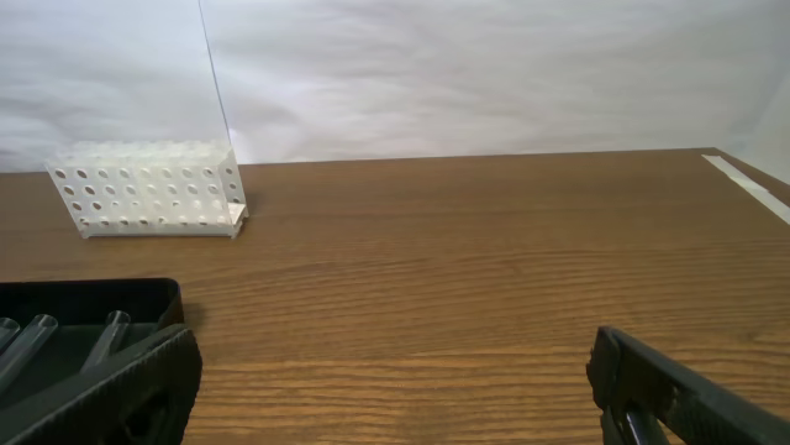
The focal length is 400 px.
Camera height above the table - 25.1 cm
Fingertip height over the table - 17.4 cm
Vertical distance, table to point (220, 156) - 8.7 cm
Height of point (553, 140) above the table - 1.9 cm
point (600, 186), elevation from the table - 0.0 cm
